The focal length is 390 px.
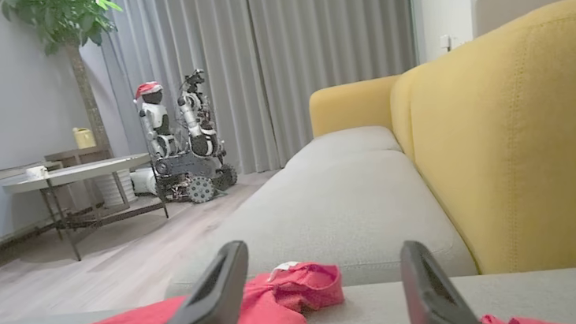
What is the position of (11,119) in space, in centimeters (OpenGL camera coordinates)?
(-195.3, 29.0, -294.9)

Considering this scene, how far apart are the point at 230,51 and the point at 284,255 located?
135.78 inches

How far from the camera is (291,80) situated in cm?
380.6

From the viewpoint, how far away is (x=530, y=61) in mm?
499

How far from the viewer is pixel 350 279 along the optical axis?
2.004 ft

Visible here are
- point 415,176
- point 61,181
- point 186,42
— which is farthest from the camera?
point 186,42

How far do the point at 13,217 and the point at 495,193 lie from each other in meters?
2.700

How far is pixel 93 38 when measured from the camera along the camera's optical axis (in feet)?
11.174

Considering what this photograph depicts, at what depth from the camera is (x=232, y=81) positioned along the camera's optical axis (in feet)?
12.846

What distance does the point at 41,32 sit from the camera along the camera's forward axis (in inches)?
129.23

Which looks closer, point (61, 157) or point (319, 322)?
point (319, 322)

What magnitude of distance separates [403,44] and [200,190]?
7.130 ft

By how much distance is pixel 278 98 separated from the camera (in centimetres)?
385.6

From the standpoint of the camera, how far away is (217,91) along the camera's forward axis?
3.952 metres

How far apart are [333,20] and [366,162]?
2.607m

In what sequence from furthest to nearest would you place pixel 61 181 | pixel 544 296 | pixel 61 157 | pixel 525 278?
pixel 61 157
pixel 61 181
pixel 525 278
pixel 544 296

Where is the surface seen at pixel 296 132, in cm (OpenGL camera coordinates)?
(9.2, 27.3, -387.3)

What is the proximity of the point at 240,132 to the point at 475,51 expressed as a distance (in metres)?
3.369

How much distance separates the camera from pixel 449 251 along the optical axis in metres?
0.624

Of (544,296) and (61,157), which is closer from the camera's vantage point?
(544,296)

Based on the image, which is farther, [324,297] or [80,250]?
[80,250]

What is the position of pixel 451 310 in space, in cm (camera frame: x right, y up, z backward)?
(3.5, -3.2, -7.7)

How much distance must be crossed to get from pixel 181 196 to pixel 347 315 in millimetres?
2858
